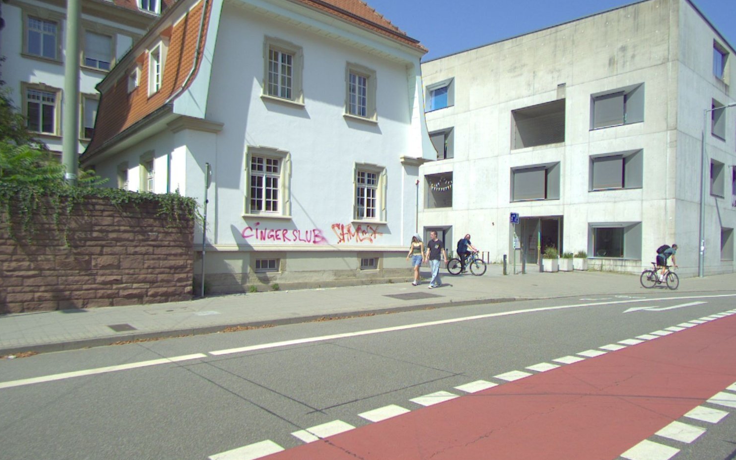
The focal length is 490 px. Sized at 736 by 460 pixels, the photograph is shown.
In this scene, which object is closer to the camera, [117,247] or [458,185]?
[117,247]

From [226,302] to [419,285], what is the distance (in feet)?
22.0

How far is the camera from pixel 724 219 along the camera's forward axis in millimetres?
29416

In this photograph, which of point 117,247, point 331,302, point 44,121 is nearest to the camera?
point 117,247

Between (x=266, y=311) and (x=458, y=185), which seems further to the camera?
(x=458, y=185)

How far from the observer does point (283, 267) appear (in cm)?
1396

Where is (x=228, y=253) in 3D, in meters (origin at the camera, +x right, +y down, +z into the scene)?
(-3.71, 0.60, 12.79)

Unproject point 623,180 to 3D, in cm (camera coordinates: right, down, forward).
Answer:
(1352, -251, 2679)

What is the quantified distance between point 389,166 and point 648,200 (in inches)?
629

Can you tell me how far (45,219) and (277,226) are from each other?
234 inches

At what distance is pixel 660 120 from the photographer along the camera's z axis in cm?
2532

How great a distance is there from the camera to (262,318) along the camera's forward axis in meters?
9.26

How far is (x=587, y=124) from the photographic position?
28.0 meters

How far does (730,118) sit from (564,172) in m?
10.6

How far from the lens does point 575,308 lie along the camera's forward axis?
1208 cm

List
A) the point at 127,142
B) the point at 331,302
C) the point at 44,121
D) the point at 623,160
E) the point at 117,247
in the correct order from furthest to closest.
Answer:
the point at 44,121 → the point at 623,160 → the point at 127,142 → the point at 331,302 → the point at 117,247

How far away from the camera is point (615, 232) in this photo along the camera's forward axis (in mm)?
32781

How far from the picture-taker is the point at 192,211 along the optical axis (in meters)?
11.3

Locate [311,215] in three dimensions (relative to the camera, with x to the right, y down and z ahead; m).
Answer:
(-1.72, -0.41, 14.78)

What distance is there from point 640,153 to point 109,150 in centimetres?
2501

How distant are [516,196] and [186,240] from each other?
2444 cm

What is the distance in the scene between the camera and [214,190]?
41.5ft
